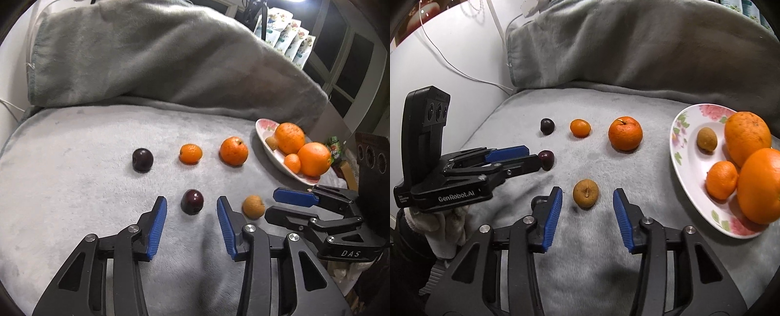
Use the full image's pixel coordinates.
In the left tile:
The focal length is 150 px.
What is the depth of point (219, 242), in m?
0.128
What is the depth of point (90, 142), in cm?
16.0
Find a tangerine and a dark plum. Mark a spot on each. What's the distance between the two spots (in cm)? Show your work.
Tangerine: at (233, 151), depth ~ 19.2 cm
Dark plum: at (192, 201), depth ~ 13.3 cm
Gap across the image ~ 7.5 cm
Depth gap = 19.2 - 13.3 = 5.9 cm
Total distance = sqrt(gap across the image**2 + depth gap**2) = sqrt(7.5**2 + 5.9**2) = 9.5 cm
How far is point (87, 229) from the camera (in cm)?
9.8
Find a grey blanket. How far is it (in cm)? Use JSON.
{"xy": [73, 194], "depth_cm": 11.2}
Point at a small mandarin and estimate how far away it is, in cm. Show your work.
Location: (191, 153)
Opposite edges: (179, 152), (202, 156)
Apparent span = sqrt((202 - 179)**2 + (156 - 152)**2) = 23 px
Actual span ~ 2.9 cm
Depth = focal length * actual span / apparent span = 150 * 2.9 / 23 = 18.9 cm
